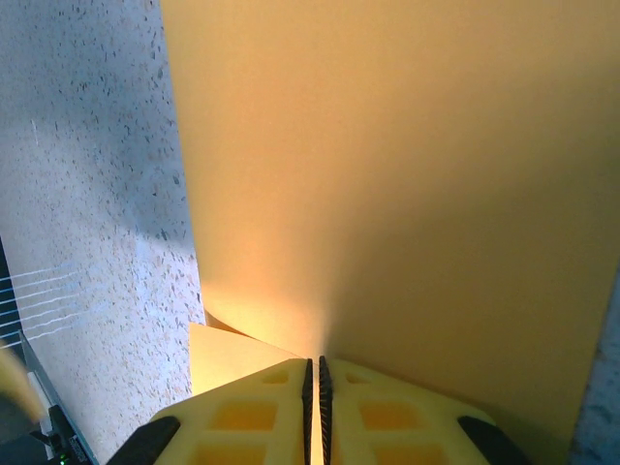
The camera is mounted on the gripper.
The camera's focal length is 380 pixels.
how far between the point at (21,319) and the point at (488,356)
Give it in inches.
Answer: approximately 26.9 inches
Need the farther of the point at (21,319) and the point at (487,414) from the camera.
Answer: the point at (21,319)
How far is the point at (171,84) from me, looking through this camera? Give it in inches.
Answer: approximately 4.8 inches
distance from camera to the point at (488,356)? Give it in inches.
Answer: approximately 2.6 inches
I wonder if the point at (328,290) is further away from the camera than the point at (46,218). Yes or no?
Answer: no
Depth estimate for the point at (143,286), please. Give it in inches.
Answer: approximately 6.8 inches
